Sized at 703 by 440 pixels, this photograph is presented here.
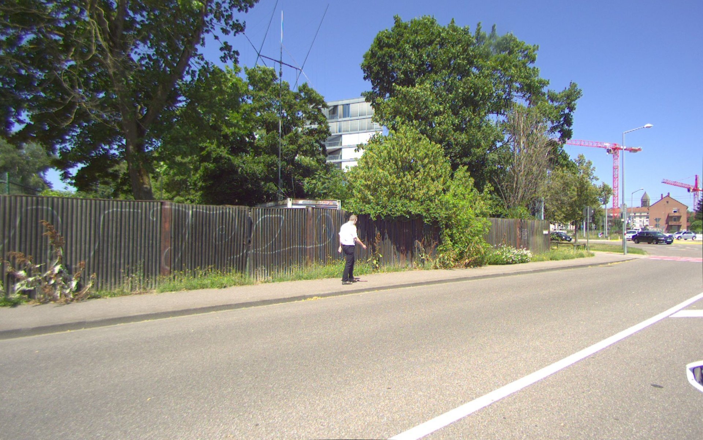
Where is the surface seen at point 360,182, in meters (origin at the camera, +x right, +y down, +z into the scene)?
(0.31, -1.85, 17.16)

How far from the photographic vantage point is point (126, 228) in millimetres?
8242

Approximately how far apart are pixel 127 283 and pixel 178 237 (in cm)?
145

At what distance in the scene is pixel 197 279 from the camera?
881cm

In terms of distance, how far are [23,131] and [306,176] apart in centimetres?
1710

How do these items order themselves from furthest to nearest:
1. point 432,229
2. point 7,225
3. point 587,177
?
point 587,177 > point 432,229 > point 7,225

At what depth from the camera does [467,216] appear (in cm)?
1485

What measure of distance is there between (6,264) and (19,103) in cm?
876

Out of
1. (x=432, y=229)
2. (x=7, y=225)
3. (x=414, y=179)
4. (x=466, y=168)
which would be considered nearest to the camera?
(x=7, y=225)

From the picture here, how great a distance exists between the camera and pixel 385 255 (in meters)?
13.0

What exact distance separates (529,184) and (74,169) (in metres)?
23.6

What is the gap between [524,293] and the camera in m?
8.51

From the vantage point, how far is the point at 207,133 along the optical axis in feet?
53.6

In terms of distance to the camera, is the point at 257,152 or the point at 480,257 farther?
the point at 257,152

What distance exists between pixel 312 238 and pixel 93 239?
18.1 ft

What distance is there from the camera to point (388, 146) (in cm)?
1626

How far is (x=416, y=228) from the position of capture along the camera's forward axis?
46.0 feet

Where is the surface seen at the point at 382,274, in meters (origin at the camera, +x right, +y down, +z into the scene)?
(0.85, 1.52, 10.97)

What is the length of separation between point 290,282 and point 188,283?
242cm

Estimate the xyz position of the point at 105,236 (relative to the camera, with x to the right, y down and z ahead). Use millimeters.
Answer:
(-5526, 295, 8030)

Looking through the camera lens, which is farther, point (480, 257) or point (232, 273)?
point (480, 257)

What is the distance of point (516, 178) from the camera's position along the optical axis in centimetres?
2054

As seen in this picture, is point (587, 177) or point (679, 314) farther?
point (587, 177)
